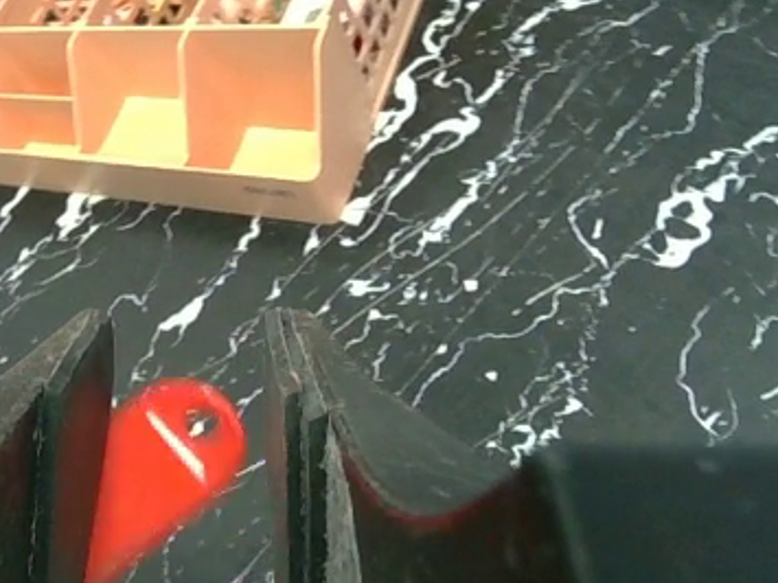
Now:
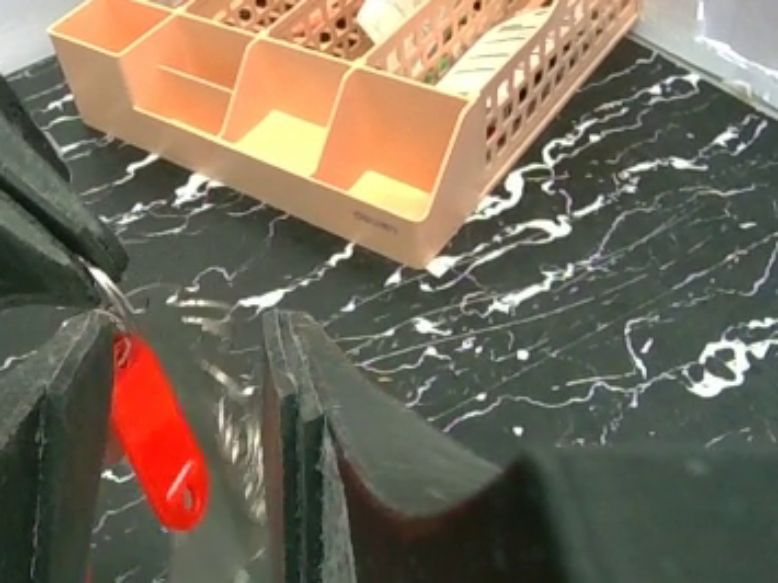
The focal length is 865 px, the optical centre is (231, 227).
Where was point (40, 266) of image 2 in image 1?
moved
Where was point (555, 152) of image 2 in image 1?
[437, 36]
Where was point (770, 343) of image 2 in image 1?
[725, 179]
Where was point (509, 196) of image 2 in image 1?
[404, 104]
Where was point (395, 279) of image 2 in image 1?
[313, 243]
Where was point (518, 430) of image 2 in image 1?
[491, 375]
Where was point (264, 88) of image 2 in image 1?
[106, 79]
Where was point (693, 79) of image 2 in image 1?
out of view
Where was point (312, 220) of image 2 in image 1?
[207, 206]
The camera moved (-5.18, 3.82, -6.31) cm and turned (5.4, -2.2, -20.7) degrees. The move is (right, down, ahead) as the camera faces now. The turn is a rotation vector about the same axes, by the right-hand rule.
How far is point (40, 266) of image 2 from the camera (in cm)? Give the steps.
Match in image 1: it moved, so can't triangulate
Depth by eye ≈ 17.9 cm
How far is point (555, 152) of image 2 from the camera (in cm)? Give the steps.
Match in image 1: (437, 36)
Lens distortion: small
With the camera's turn undone = (437, 36) rotated by (-5.4, 2.2, 20.7) degrees = (509, 207)
Shift in y = 207 − 152 = 55 px
Pixels from centre = 207 − 227 = -20 px
Depth = (focal length × move down − pixels from centre × move ahead) ÷ shift = (865 × 3.82 − (-20) × (-6.31)) ÷ 55 = (3304.3 − 126.2) ÷ 55 = 3178.1 ÷ 55 = 57.8 cm
